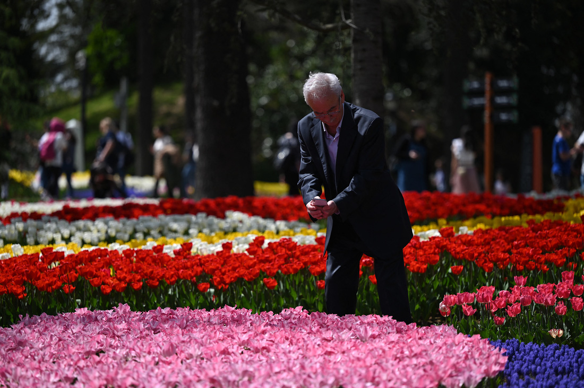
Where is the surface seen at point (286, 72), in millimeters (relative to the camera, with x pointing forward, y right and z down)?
(45969, -193, -4203)

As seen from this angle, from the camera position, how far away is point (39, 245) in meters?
12.3

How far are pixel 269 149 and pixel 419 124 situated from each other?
25483 millimetres

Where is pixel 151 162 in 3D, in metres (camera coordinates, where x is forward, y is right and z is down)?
(41.75, -4.42, -0.98)

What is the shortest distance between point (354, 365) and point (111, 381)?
2.93 ft

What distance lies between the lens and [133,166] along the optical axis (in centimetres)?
6122

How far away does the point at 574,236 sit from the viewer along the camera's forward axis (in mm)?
9719

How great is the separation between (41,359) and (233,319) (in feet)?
4.14

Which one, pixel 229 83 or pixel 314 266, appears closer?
pixel 314 266

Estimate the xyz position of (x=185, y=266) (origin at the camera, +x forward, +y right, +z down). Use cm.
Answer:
(877, -70, 48)

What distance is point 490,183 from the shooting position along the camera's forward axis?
23.8 metres

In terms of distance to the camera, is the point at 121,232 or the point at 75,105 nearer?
the point at 121,232

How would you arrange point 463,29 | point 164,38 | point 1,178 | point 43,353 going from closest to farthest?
1. point 43,353
2. point 463,29
3. point 1,178
4. point 164,38

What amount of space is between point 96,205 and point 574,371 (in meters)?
14.8

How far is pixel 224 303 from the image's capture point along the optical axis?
8.62m

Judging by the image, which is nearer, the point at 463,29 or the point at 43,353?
the point at 43,353

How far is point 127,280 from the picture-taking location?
8289 millimetres

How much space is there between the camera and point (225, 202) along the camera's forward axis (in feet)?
54.8

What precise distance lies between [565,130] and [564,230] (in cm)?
1042

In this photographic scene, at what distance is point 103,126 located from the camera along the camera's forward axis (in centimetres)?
2611

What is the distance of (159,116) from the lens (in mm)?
63562

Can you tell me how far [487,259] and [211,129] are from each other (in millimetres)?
10526

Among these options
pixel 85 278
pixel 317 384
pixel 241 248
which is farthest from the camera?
pixel 241 248
